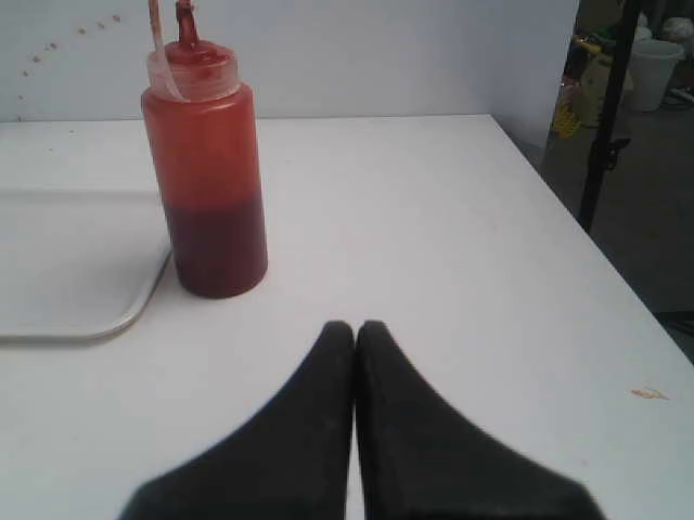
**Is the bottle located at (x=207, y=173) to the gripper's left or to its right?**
Easy: left.

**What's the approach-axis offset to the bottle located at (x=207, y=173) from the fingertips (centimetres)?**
Roughly 23 cm ahead of the tips.

